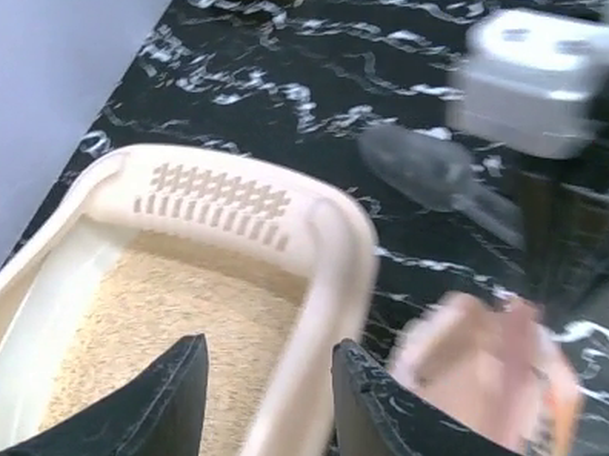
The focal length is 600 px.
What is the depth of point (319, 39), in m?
0.646
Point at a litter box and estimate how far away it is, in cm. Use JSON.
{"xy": [260, 214], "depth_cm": 47.0}
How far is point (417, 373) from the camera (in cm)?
31.1
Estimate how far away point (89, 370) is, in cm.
53.2
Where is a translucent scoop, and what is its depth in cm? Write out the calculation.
Location: (431, 169)
Edge pixels: (432, 209), (461, 145)
Size in the image = sqrt((461 - 432)**2 + (209 - 145)**2) = 70 px
Real size ~ 6.1 cm
Distance from the camera = focal length * real size / size in the image = 600 * 6.1 / 70 = 52.3 cm
